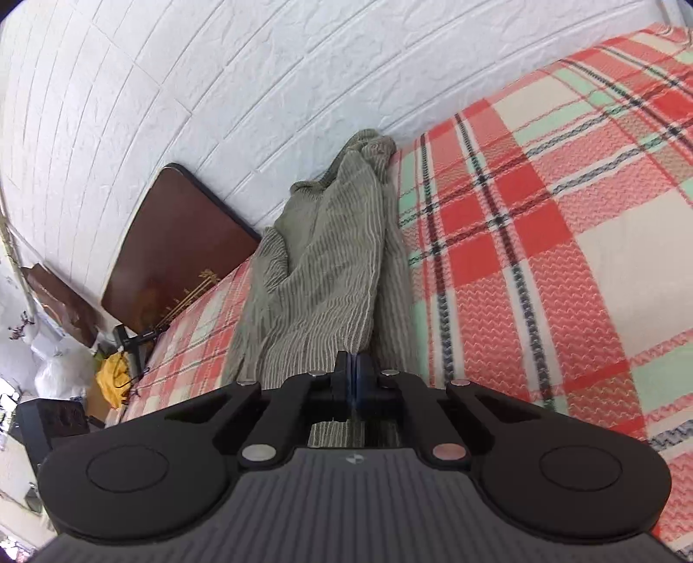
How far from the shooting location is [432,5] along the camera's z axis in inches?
10.91

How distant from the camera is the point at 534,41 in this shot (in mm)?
276

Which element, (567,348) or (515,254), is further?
(515,254)

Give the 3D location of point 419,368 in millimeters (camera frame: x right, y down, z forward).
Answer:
(37, 52, 179)

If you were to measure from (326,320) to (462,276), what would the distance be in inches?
3.77

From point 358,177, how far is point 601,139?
22.8 centimetres

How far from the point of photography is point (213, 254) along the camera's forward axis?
0.631 m

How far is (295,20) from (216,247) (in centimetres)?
45.0

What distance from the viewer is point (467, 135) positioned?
28.4 cm

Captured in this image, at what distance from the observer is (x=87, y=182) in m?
0.543

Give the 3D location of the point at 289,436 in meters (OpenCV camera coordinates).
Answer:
(-0.014, 0.034, 0.063)

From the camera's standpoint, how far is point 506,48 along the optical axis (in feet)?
0.970

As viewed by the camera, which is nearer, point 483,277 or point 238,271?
point 483,277

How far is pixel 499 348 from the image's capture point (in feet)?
0.494

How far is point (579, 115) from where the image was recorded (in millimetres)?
187

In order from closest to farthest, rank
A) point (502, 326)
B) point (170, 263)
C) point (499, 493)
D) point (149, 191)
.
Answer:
1. point (499, 493)
2. point (502, 326)
3. point (149, 191)
4. point (170, 263)

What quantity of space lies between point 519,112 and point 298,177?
0.349 m

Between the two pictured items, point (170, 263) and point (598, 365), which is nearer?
point (598, 365)

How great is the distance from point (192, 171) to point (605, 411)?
62.1 centimetres

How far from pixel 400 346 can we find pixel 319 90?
36.4 centimetres

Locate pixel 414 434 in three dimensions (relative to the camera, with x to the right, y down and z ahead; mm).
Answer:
(13, 34, 64)

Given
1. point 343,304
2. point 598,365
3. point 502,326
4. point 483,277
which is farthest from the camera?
point 343,304

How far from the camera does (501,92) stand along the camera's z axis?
0.288 metres
